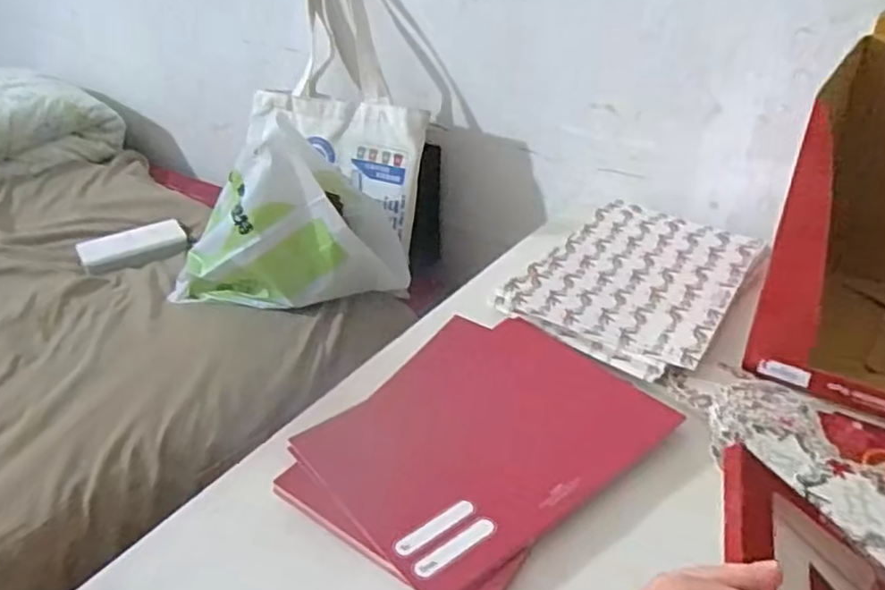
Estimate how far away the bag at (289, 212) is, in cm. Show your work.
Edges: (177, 277), (411, 277)
True size ≈ 31.3 cm
Apparent size = 411 - 177 = 234 px
Focal length ≈ 660 px
Distance = focal length × true size / apparent size = 660 × 31.3 / 234 = 88.3 cm
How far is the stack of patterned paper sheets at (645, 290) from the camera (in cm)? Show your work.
Edges: (512, 278), (696, 369)
True size ≈ 21.5 cm
Apparent size = √((696 - 512)² + (369 - 278)²) = 205 px
Distance = focal length × true size / apparent size = 660 × 21.5 / 205 = 69.2 cm
